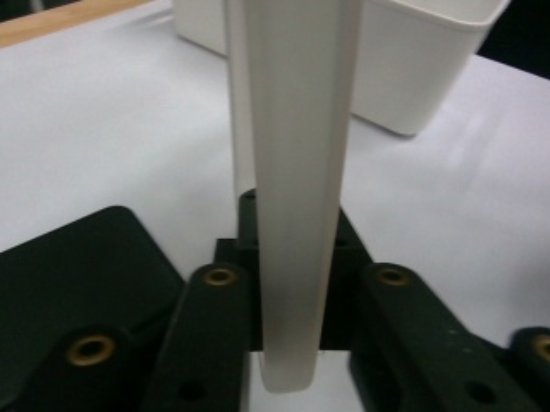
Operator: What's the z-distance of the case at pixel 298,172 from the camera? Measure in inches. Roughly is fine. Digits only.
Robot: 2
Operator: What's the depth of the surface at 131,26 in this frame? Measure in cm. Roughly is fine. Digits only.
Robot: 38
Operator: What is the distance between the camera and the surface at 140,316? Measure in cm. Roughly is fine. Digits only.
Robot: 17
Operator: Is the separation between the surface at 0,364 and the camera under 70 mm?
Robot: No.
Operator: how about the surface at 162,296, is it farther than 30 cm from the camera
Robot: No.
